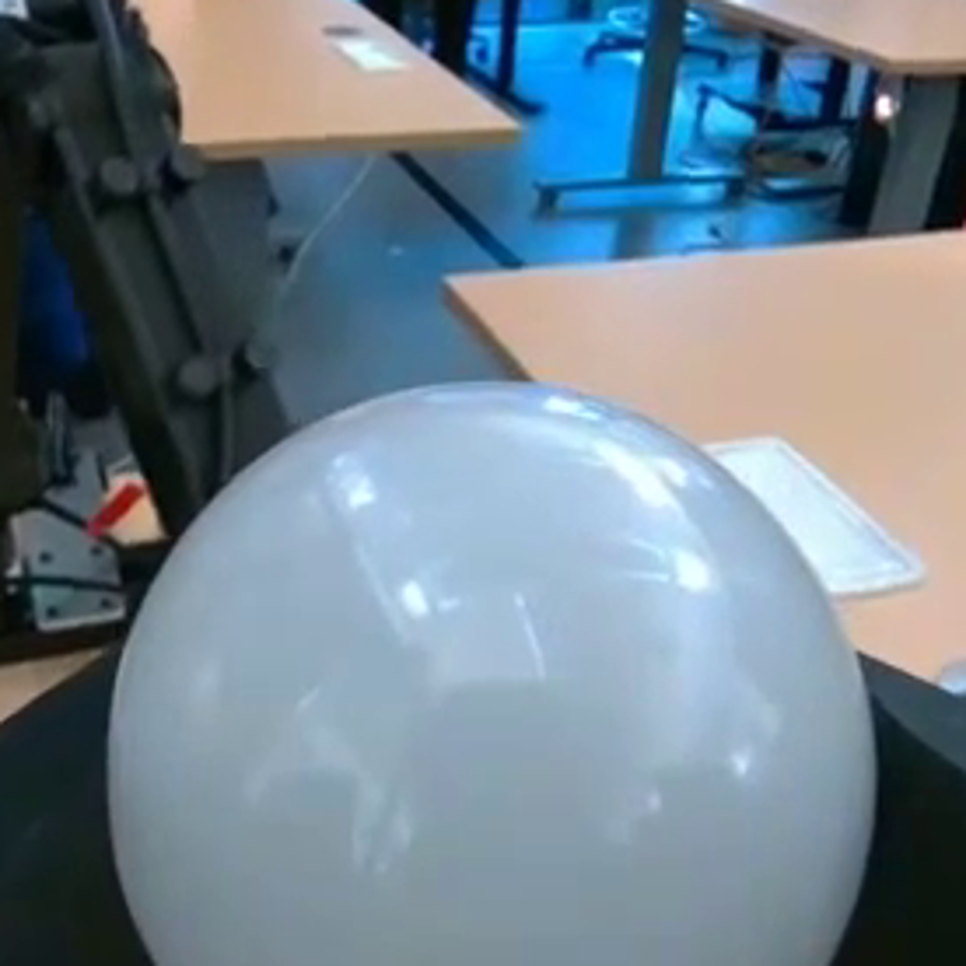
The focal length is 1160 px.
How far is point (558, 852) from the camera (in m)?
0.071
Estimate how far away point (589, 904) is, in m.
0.071
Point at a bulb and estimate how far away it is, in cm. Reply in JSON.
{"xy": [491, 750], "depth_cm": 7.2}
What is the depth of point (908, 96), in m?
2.675
